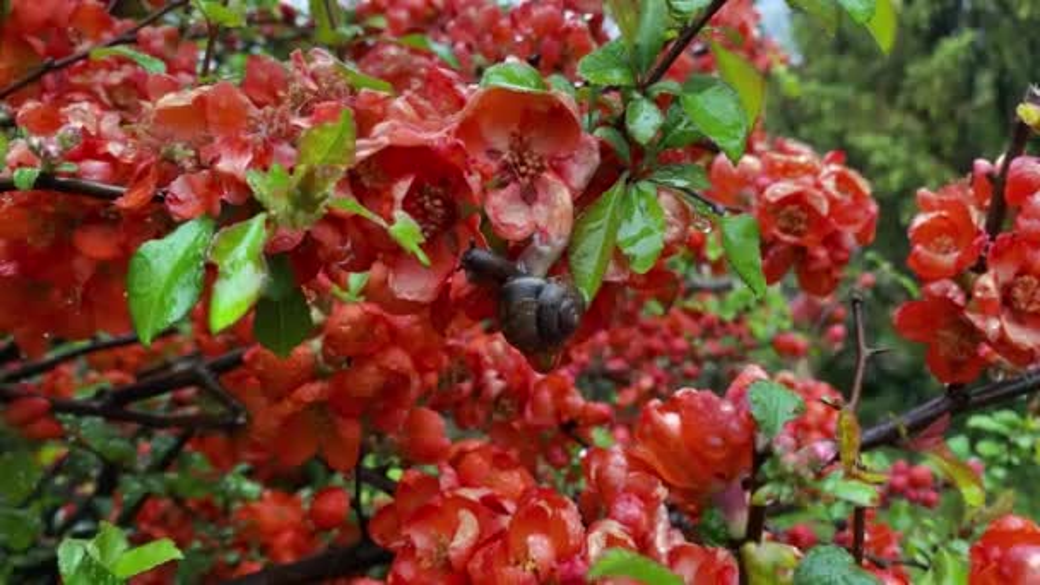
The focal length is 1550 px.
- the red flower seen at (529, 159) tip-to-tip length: 40 mm.
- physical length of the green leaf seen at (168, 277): 30 mm.
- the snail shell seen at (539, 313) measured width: 20 mm.
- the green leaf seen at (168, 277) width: 16 mm.
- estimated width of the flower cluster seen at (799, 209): 50 mm.
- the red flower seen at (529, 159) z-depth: 383 mm.
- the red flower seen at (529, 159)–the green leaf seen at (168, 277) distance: 97 mm.
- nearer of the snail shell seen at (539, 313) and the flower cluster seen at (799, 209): The snail shell.
